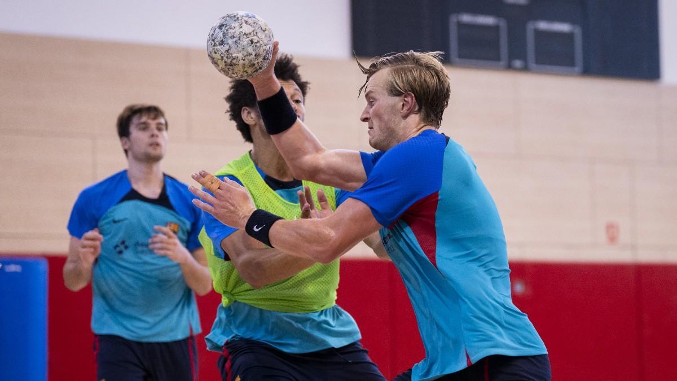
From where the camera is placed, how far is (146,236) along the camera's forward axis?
30.6 feet

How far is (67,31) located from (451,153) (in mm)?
10366

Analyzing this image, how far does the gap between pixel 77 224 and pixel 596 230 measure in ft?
32.1

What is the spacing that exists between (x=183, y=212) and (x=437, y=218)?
4909 mm

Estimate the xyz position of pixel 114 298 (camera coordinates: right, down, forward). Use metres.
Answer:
(-1.27, 0.61, 9.12)

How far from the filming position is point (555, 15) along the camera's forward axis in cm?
1719

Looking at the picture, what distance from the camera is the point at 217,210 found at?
5.37 meters

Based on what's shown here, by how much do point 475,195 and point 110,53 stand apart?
10506 mm

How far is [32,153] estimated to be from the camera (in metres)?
14.5

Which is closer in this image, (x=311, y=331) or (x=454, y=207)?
(x=454, y=207)

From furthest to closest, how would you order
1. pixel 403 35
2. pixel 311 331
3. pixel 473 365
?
1. pixel 403 35
2. pixel 311 331
3. pixel 473 365

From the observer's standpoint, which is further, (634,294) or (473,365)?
(634,294)

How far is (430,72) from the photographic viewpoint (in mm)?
5289

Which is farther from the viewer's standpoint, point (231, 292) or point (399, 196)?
point (231, 292)

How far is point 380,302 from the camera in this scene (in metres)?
11.8

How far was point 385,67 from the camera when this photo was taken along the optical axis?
5.46m

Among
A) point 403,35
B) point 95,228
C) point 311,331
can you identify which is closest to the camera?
point 311,331

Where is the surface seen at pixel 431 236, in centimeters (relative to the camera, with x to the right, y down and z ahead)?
(28, 14, 484)

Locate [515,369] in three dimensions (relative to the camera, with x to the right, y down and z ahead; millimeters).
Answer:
(511, 518, 4645)

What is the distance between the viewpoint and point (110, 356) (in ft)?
28.8

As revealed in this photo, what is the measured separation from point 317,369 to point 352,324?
467mm

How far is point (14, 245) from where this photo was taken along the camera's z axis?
1420cm

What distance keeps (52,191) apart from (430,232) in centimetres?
1012
